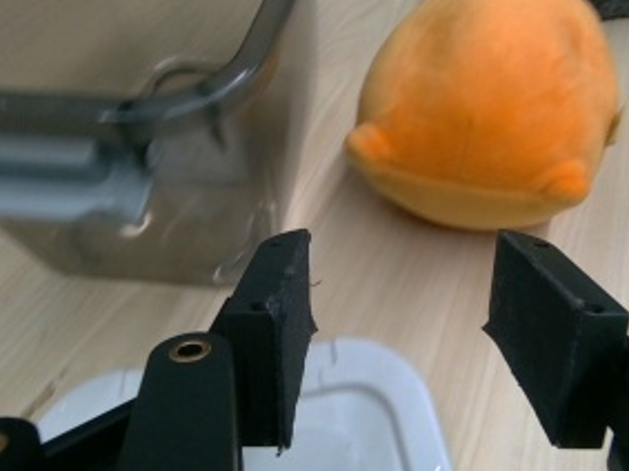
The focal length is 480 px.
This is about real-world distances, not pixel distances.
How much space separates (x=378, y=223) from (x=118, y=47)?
0.879 feet

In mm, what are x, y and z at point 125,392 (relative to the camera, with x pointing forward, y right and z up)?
(212, -79, -66)

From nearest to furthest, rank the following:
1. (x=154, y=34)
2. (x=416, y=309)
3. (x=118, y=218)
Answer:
(x=118, y=218), (x=416, y=309), (x=154, y=34)

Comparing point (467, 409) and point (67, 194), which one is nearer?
point (67, 194)

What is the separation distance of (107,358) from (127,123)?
0.457ft

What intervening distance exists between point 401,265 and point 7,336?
197 millimetres

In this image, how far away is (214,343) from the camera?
7.2 centimetres

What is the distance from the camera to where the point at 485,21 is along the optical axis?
0.200 meters

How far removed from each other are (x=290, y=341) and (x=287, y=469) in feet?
0.413

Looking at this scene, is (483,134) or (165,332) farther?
(165,332)

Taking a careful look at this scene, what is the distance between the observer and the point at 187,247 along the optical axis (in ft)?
0.733

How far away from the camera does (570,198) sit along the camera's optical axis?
19.2 cm

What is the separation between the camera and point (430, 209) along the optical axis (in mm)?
226

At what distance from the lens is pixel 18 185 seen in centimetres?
15.5

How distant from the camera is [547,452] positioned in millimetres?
192

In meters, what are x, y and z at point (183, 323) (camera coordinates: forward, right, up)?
(0.244, -0.064, -0.043)

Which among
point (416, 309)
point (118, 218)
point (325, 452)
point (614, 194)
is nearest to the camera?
point (118, 218)

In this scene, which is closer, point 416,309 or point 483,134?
point 483,134

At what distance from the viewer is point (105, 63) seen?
15.11 inches

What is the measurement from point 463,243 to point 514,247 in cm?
17.2

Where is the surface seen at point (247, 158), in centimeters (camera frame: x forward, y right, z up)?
(17.4, -2.3, 2.7)

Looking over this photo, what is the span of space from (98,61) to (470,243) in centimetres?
31.4

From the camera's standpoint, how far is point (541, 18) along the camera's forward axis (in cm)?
20.0
